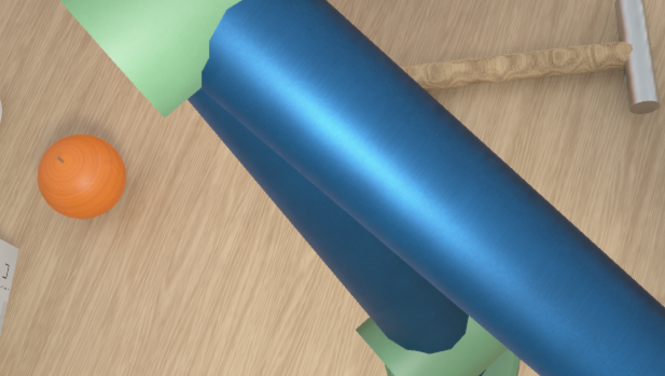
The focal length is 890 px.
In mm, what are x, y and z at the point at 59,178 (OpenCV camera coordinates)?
(-248, -9, 821)

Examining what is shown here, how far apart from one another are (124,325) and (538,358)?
0.520 m

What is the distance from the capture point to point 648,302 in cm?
41.1

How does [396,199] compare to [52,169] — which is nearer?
[396,199]

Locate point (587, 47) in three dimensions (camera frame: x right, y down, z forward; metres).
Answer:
(0.233, -0.128, 0.808)

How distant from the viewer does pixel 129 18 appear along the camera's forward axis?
343 mm

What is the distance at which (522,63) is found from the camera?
81.6 cm

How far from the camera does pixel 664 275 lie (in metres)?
0.745

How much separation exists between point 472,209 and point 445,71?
46.6 centimetres

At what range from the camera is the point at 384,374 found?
766 mm

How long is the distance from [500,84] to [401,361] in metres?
0.338

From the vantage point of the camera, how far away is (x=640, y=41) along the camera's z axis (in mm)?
797

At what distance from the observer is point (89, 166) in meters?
0.823

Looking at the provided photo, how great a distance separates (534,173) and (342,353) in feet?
0.777

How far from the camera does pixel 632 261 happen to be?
2.478 feet

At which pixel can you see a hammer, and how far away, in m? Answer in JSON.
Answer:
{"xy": [564, 61], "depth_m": 0.809}

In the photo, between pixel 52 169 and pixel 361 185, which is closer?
pixel 361 185
